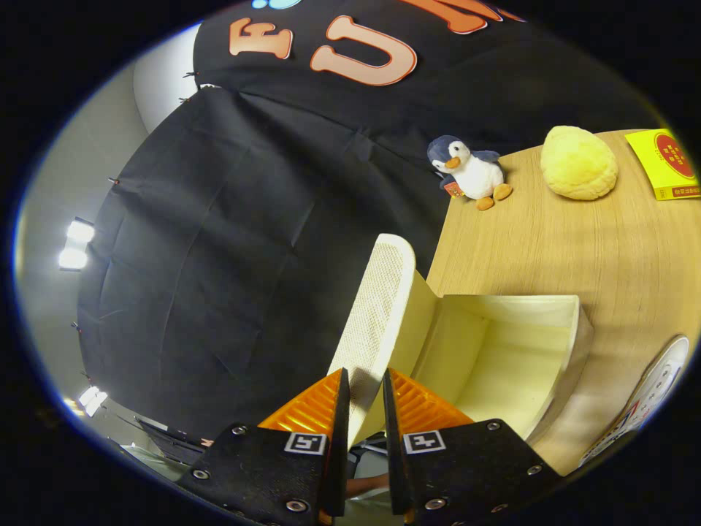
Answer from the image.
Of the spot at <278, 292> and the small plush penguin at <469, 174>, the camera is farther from the spot at <278, 292>.
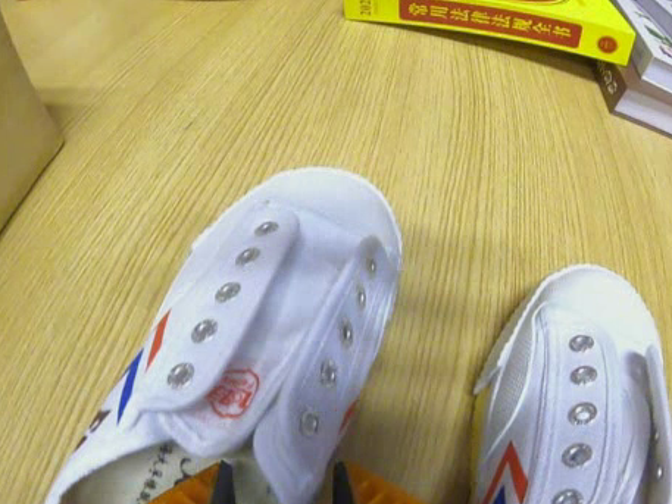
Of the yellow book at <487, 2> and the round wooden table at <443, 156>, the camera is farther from the yellow book.
